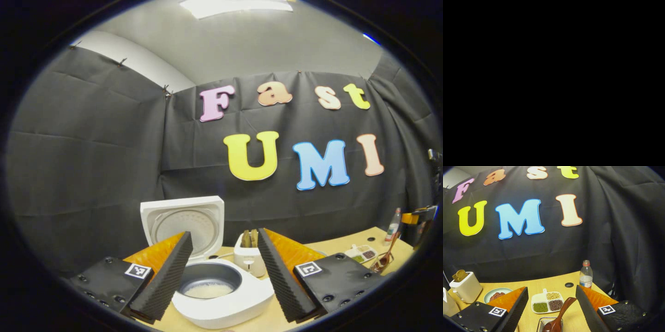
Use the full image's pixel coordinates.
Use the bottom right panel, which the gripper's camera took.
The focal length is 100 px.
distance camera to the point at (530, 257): 0.665 m.
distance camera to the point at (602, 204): 0.622 m.
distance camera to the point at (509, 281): 0.661 m.
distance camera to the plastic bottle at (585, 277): 0.360 m.
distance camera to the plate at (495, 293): 0.428 m.
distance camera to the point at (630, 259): 0.485 m.
